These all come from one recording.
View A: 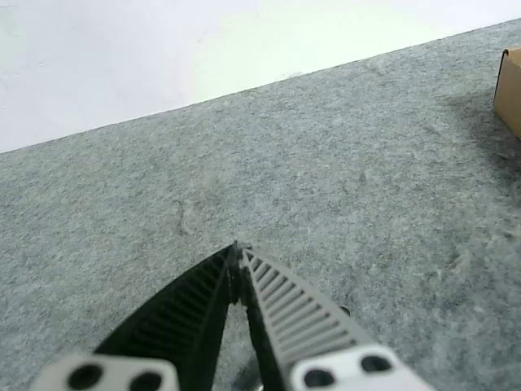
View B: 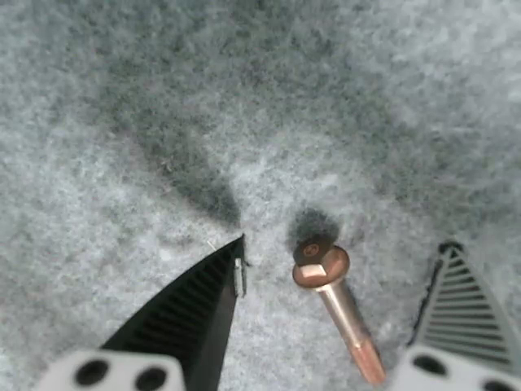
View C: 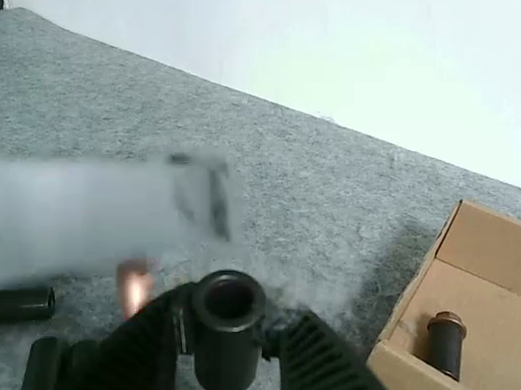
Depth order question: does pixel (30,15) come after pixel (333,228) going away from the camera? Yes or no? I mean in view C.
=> yes
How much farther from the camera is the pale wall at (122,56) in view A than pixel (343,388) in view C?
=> 32 centimeters
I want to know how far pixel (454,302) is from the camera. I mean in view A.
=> 19 centimeters
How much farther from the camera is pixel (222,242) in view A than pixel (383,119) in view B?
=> 15 centimeters
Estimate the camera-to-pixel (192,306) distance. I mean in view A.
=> 10 centimeters
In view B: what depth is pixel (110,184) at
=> 13 centimeters
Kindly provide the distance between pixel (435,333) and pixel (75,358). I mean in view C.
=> 19 centimeters
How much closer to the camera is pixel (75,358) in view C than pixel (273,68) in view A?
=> 21 centimeters
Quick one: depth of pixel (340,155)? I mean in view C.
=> 44 centimeters
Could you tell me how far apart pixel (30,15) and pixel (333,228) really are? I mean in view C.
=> 59 centimeters
